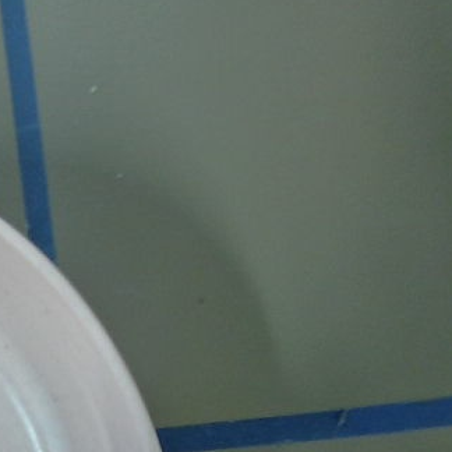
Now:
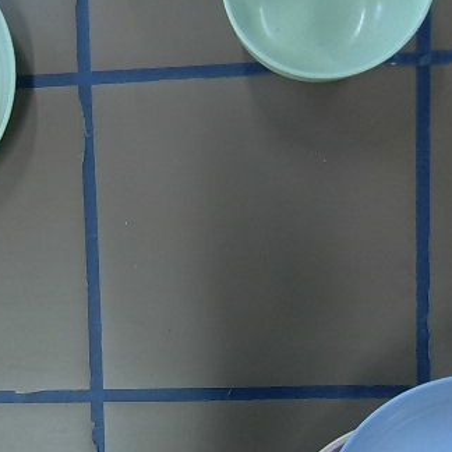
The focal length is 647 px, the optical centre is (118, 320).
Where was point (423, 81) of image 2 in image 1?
out of view
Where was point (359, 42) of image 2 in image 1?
out of view
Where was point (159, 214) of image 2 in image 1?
[198, 30]
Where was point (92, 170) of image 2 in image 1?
out of view
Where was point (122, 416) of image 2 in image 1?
out of view
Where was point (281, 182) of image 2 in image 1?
out of view
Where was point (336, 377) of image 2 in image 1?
out of view
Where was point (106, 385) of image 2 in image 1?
hidden
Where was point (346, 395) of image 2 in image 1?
out of view
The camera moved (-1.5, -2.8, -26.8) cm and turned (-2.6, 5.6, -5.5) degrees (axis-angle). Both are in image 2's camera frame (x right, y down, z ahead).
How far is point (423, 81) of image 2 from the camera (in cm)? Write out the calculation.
Same point in image 1: out of view, so can't triangulate
Depth by eye ≈ 46.5 cm
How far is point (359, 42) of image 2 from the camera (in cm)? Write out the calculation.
Same point in image 1: out of view, so can't triangulate
Depth by eye ≈ 45.2 cm
